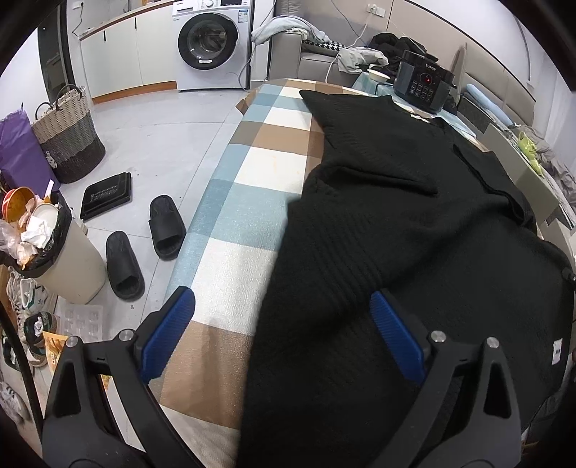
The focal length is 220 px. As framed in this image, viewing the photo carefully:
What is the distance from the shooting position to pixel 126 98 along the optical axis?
4.920 feet

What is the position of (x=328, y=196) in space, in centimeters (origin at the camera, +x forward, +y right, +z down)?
(17.9, 3.9, -2.6)

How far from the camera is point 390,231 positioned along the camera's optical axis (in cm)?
15.6

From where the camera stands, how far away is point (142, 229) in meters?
0.702

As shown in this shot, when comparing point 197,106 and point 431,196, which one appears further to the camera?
point 197,106

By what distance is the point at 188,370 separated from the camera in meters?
0.103

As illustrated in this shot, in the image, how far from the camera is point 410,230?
0.156m

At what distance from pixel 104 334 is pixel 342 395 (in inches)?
27.78

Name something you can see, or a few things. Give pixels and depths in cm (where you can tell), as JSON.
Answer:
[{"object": "black cooker", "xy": [423, 84], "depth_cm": 65.3}, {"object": "full waste bin", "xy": [68, 259]}, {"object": "woven basket", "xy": [67, 144]}, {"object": "black knit garment", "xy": [396, 223], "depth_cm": 16.1}]

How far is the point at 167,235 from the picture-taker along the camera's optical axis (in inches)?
25.05

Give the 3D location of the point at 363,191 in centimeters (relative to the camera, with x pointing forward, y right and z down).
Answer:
(19.0, 7.5, -3.3)

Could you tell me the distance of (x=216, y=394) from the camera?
0.318 ft

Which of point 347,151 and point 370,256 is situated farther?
point 347,151

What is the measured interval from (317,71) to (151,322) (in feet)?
5.052

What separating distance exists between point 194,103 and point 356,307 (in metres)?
1.668

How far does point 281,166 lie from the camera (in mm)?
217

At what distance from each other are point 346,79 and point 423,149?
4.098 ft
